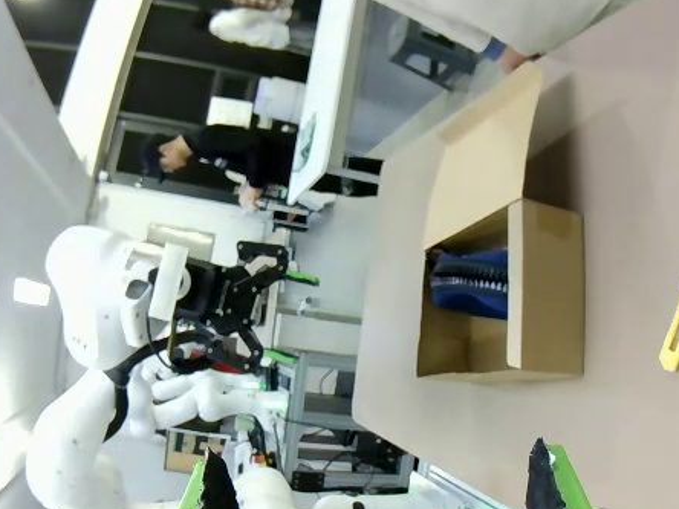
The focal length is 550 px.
* **farthest of point x=503, y=502 and point x=2, y=402:** Point x=2, y=402.
* **estimated depth of point x=425, y=185:** 1023 millimetres.
* **lens-to-point x=11, y=28 distance:** 2770 millimetres.
* **distance from camera to point x=31, y=191:** 3889 millimetres.
